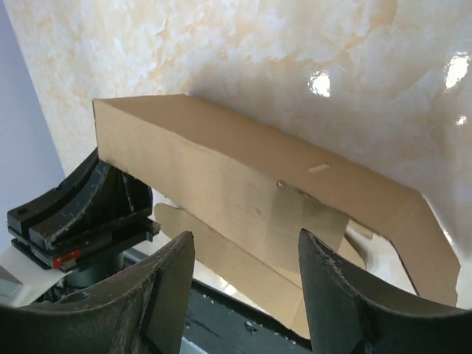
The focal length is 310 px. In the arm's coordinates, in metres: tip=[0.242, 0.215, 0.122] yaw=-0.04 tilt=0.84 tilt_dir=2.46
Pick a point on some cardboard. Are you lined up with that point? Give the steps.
Cardboard: pixel (220, 163)
Spot straight below the gripper: (281, 216)
Error right in the image ~ -0.043 m
Error up in the image ~ 0.022 m
Image right, in the arm's axes = (cos(yaw), sin(yaw)) = (cos(-0.04), sin(-0.04)) = (0.999, -0.040)
Image up, in the arm's axes = (-sin(yaw), cos(yaw)) = (0.040, 0.999)
Move = error right * image right + error up * image up = -0.043 * (0.999, -0.040) + 0.022 * (0.040, 0.999) = (-0.042, 0.024) m
New position = tip + move = (0.242, 0.215) + (-0.042, 0.024) = (0.200, 0.239) m
Length of the move = sqrt((-0.042)**2 + 0.024**2) = 0.048 m
Lined up (within 0.02 m)? 0.048 >= 0.02, so no
